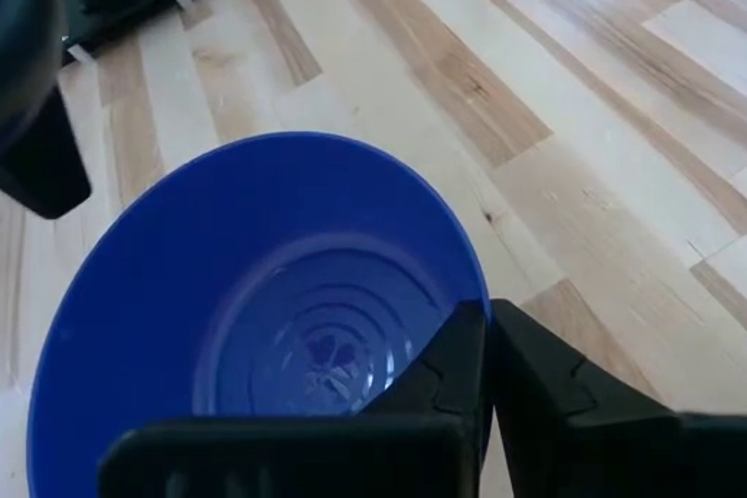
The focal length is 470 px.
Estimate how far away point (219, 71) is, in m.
0.37
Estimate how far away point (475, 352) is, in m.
0.08
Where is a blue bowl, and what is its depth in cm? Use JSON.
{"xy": [274, 280], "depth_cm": 15.7}
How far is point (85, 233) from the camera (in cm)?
31.7
